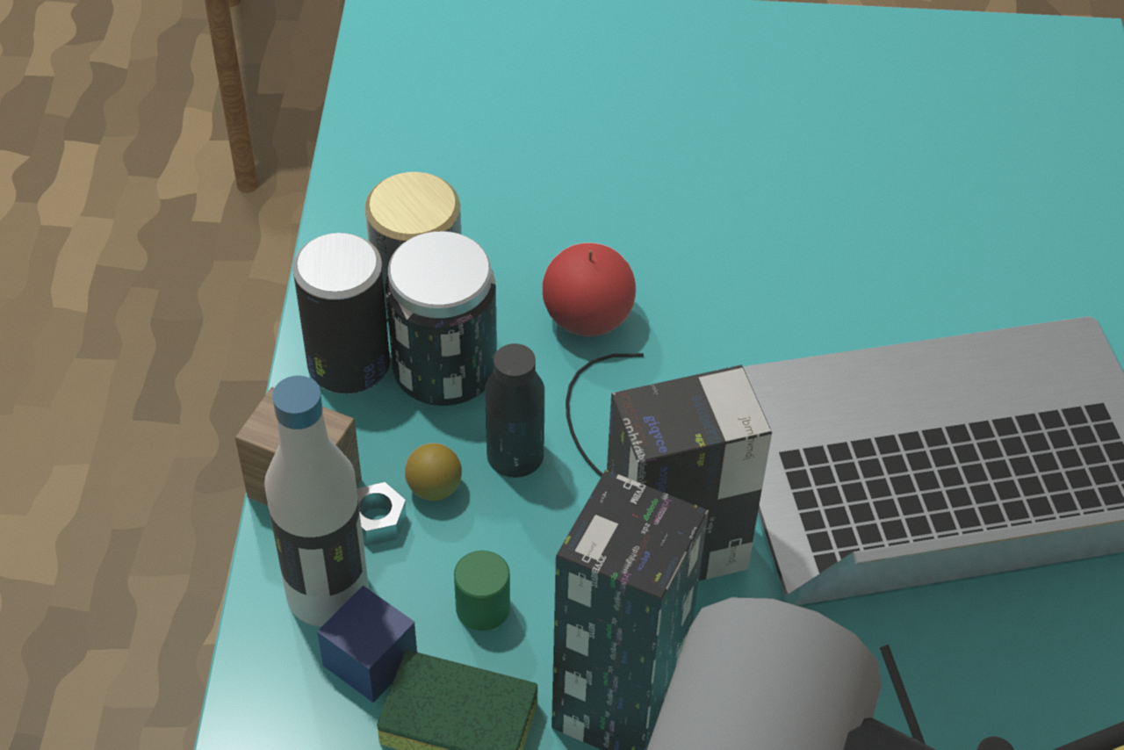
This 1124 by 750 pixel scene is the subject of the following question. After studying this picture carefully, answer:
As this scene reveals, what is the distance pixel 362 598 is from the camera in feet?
4.135

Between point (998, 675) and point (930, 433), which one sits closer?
point (998, 675)

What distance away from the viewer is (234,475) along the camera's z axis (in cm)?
212.2

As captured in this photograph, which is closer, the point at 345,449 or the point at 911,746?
the point at 911,746

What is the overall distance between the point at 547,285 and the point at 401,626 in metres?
0.326

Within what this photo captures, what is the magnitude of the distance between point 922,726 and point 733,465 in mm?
229

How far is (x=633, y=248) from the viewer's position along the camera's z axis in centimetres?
153.4

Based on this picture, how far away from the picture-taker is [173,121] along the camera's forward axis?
8.168 ft

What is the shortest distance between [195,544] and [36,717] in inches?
10.24

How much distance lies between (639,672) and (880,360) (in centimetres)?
41.8

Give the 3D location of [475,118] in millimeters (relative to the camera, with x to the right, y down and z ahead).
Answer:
(-77, -230, 1630)

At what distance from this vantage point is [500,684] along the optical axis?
1243 mm

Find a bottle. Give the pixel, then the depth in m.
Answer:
(313, 507), 1.189 m

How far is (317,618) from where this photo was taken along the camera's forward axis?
1292 mm

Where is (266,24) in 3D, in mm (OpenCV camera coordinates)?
(-425, -505, 2618)

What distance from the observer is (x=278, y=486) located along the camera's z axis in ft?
3.897

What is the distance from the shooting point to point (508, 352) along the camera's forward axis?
4.304 ft

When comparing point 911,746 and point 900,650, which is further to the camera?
point 900,650
